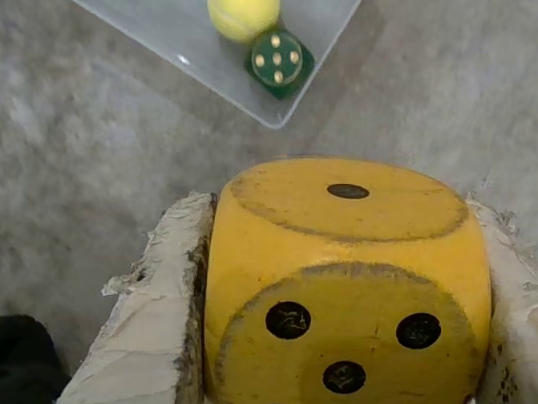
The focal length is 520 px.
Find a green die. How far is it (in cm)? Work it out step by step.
Position in the image: (281, 62)
Opposite edges: (256, 39), (302, 84)
Apparent size = √((302 − 256)² + (84 − 39)²) = 64 px
Real size ≈ 5.6 cm
Distance = focal length × real size ÷ apparent size = 520 × 5.6 ÷ 64 = 45.5 cm
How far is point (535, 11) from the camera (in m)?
0.49
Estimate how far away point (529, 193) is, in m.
0.51
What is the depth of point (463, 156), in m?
0.51
